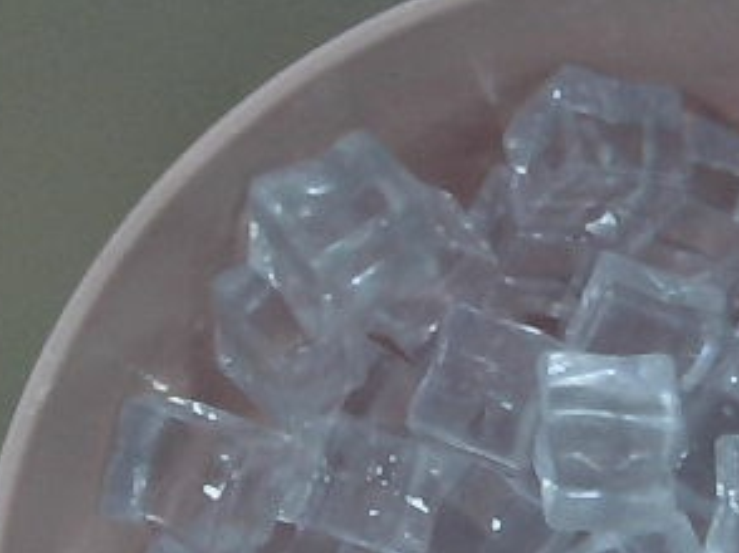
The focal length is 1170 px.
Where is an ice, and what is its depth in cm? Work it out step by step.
Position in the image: (609, 446)
Edge pixels: (608, 355), (608, 529)
Apparent size = 529 − 355 = 174 px
Physical size ≈ 2.9 cm
Distance from the camera = focal length × physical size / apparent size = 1170 × 2.9 / 174 = 19.5 cm
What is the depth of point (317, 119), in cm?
17.5
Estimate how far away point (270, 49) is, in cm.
26.5
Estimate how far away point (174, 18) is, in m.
0.267
